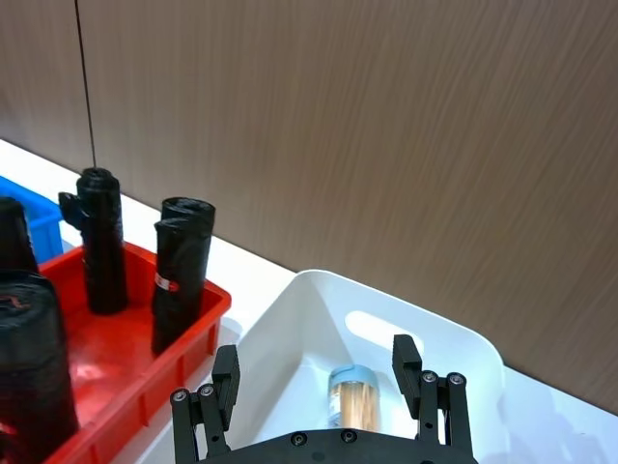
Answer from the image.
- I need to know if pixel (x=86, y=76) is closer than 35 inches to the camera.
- Yes
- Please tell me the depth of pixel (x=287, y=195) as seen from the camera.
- About 20.1 inches
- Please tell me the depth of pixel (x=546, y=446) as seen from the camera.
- About 15.7 inches
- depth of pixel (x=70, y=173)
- About 26.5 inches
